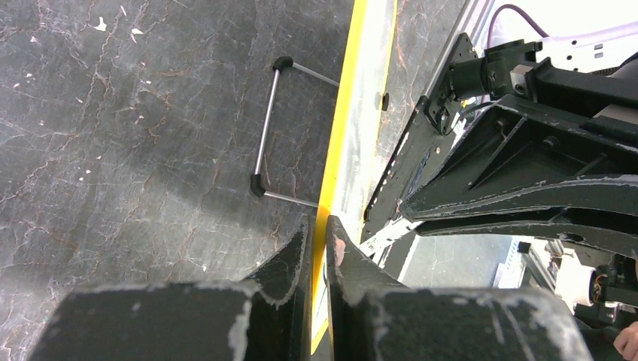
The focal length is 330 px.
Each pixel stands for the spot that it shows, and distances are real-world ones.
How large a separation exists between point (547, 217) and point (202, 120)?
28.5cm

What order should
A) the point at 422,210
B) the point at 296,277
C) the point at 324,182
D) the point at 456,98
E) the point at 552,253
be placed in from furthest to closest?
1. the point at 552,253
2. the point at 456,98
3. the point at 422,210
4. the point at 324,182
5. the point at 296,277

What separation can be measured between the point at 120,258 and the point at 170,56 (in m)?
0.183

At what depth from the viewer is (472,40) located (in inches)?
24.40

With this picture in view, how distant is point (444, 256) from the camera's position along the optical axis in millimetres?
587

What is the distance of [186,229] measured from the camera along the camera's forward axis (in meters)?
0.307

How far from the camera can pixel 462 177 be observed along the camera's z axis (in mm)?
181

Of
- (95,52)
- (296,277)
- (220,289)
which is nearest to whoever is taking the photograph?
(220,289)

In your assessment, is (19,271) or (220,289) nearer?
(220,289)

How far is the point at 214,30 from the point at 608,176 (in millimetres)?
325

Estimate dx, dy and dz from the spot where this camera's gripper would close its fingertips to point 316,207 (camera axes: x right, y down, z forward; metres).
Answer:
(-0.008, 0.013, 0.253)

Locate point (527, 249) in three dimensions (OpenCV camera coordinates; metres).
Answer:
(0.495, 0.165, 0.784)

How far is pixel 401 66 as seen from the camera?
0.498 meters

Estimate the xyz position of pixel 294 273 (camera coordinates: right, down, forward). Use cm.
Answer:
(-0.8, 2.4, 8.4)

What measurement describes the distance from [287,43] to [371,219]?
25.8cm

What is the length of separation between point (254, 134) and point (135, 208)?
0.135 metres

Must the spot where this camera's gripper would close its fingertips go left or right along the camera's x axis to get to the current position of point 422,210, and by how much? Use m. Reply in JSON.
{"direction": "right", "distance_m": 0.057}

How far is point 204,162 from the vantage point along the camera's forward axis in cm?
31.6

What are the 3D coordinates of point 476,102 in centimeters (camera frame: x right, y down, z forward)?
(29.0, -15.0, 61.5)

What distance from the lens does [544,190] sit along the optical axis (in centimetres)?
14.3

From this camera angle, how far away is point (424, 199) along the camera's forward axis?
0.185 meters

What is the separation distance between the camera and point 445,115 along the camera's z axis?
0.561 meters

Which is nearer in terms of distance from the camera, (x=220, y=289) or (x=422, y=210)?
(x=220, y=289)

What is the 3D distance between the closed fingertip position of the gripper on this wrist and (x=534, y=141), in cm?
11.9

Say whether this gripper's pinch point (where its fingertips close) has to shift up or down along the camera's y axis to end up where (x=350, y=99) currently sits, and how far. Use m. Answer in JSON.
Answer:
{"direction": "up", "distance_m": 0.057}

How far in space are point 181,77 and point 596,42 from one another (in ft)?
1.592

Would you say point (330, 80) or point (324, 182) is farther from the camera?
point (330, 80)
